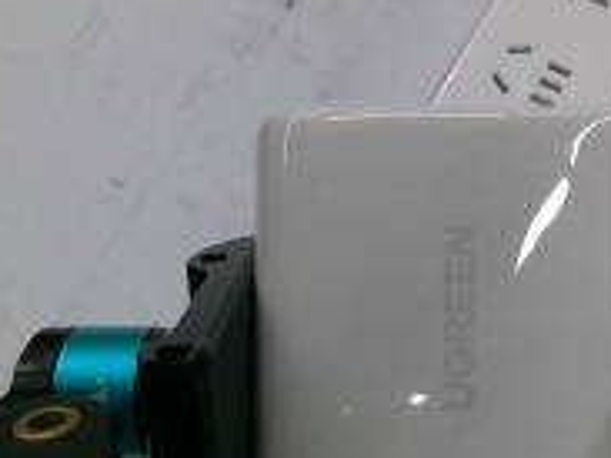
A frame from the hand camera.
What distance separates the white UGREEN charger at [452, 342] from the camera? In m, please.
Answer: It's about 0.086m away.
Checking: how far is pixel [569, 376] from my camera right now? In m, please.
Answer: About 0.084m.
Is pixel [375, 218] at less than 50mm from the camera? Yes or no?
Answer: No
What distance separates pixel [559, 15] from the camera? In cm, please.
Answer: Approximately 24.1cm.
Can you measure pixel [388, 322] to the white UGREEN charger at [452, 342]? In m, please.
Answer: Approximately 0.008m.
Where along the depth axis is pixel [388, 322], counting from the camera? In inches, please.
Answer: Close to 3.4in.
